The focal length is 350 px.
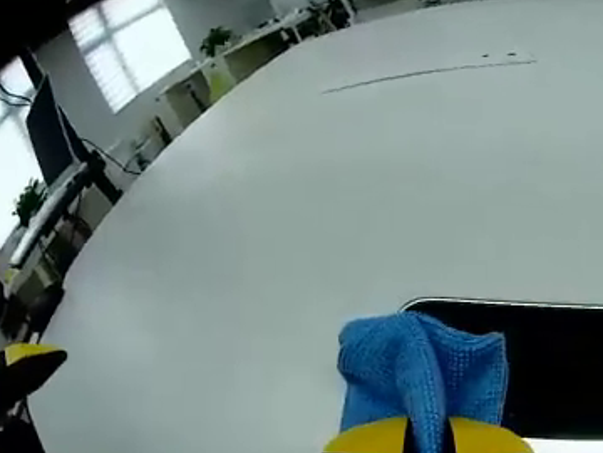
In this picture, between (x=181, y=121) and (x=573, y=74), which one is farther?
(x=181, y=121)

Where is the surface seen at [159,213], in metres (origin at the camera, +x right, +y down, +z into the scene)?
(-0.195, -0.020, 0.454)

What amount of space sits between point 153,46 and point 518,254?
5777mm

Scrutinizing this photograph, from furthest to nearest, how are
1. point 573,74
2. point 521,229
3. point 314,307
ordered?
point 573,74 > point 314,307 > point 521,229

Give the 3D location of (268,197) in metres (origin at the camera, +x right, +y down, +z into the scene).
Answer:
(-0.031, -0.027, 0.325)

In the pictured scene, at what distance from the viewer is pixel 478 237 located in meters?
0.18

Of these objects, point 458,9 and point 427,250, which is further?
point 458,9

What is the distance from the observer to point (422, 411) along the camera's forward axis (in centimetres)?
9.1

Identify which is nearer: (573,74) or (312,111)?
(573,74)

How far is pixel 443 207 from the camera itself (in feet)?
0.68

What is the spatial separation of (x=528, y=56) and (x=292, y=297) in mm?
389

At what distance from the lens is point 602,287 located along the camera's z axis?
0.12m

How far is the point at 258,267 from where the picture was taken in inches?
10.06

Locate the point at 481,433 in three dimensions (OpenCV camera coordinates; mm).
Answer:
(47, 59, 77)

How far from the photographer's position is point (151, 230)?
42.9 centimetres

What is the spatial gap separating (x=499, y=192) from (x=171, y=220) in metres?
0.36

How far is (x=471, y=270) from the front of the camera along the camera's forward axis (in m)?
0.17

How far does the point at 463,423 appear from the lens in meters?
0.09

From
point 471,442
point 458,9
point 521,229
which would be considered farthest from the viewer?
point 458,9

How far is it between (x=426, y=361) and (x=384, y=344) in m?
0.02

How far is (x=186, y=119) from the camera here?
4732mm

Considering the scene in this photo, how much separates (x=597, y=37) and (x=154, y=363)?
64.0cm

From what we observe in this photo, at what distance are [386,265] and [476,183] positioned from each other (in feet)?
0.28
